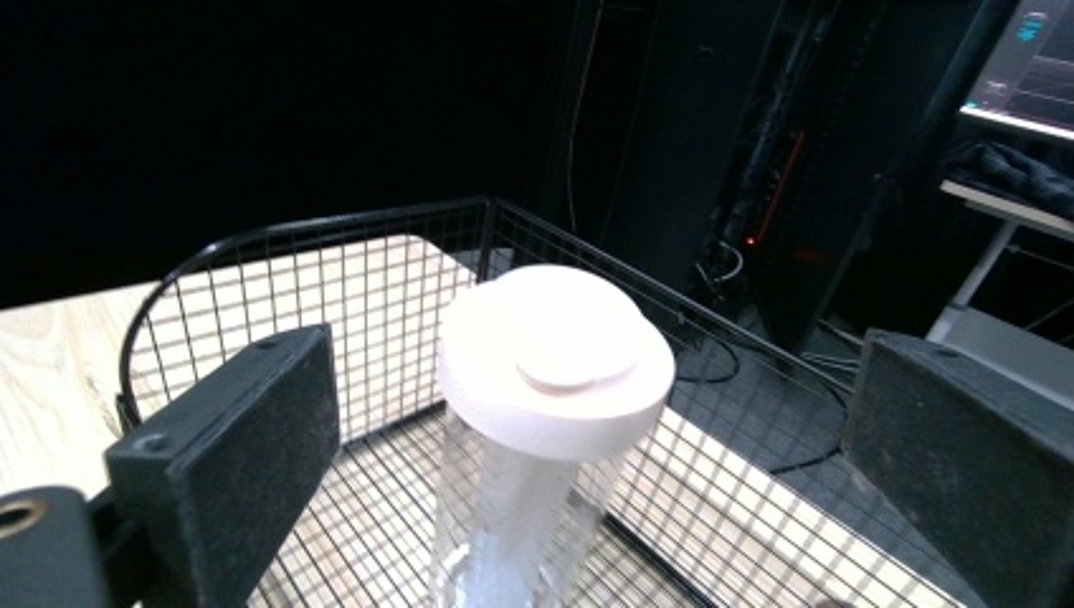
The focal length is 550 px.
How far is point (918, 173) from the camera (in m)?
1.488
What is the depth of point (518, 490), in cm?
19.3
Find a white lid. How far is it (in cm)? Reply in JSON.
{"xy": [553, 361], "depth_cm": 16.8}
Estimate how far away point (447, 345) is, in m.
0.187
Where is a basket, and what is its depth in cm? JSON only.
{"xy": [713, 507], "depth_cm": 37.8}
